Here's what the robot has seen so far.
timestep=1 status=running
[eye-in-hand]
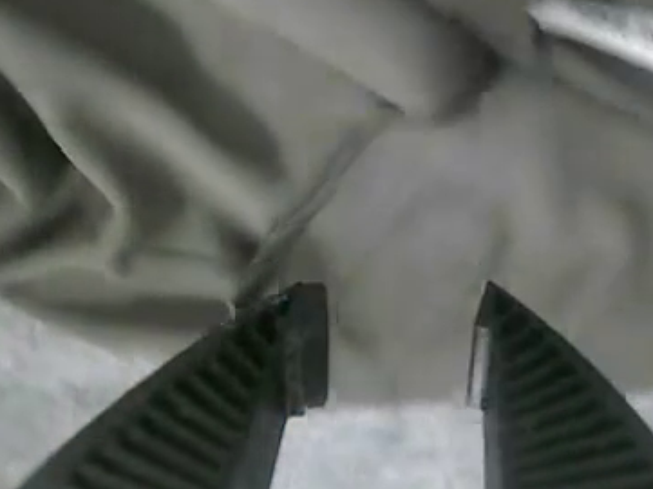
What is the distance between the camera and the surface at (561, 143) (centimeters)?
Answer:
18.5
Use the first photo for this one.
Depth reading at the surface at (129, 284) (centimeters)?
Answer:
20.4
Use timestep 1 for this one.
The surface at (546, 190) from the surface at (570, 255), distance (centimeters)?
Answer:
2.0
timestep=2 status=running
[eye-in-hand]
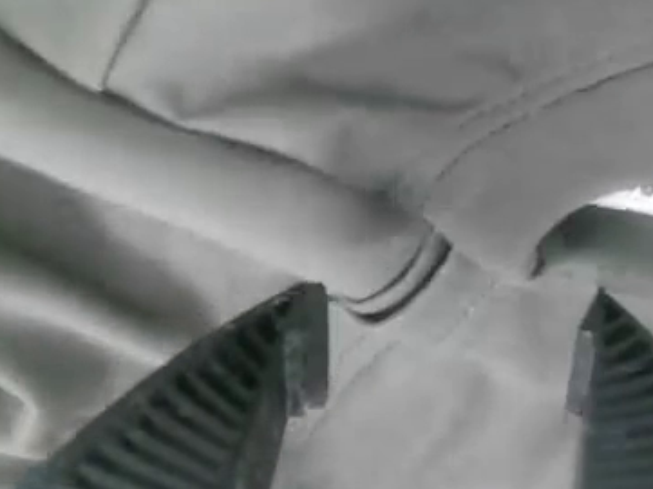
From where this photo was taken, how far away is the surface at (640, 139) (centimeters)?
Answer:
11.9
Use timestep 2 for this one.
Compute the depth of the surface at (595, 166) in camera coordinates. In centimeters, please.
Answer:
12.1
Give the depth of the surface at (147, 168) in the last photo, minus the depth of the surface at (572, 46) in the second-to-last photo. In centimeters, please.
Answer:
-2.9
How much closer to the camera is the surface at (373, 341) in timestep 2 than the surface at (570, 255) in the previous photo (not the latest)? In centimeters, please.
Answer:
3.6
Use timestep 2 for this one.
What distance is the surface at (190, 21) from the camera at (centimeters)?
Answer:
12.4
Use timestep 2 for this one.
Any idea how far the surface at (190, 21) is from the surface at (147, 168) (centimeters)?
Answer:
2.5
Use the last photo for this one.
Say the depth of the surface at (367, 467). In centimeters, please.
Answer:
18.0
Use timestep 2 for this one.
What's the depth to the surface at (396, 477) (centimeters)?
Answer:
18.1
